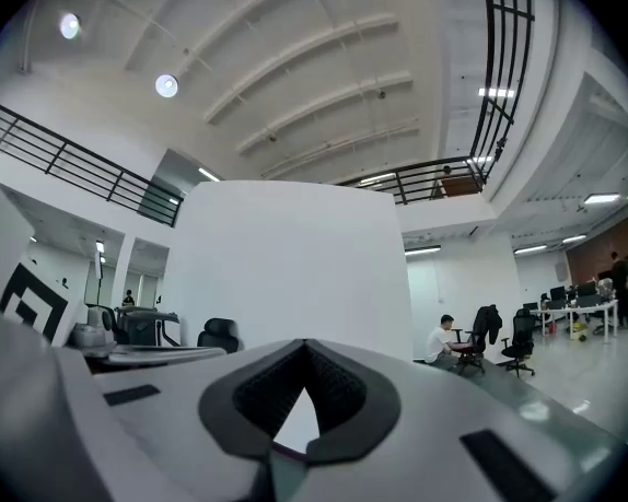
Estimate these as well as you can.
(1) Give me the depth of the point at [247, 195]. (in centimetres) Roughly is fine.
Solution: The distance from the camera to the point at [247, 195] is 185 cm.
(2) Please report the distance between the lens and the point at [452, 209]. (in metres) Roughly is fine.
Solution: The distance from the camera to the point at [452, 209] is 2.11 m.
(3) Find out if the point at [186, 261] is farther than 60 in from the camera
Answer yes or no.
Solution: Yes
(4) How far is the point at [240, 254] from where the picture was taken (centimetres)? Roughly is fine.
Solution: Seen from the camera, the point at [240, 254] lies at a depth of 158 cm.
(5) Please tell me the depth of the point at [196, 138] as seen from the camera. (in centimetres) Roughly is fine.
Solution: From where the picture was taken, the point at [196, 138] is about 356 cm away.
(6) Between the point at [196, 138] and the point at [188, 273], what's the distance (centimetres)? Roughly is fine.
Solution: The segment joining the point at [196, 138] and the point at [188, 273] has a length of 421 cm.
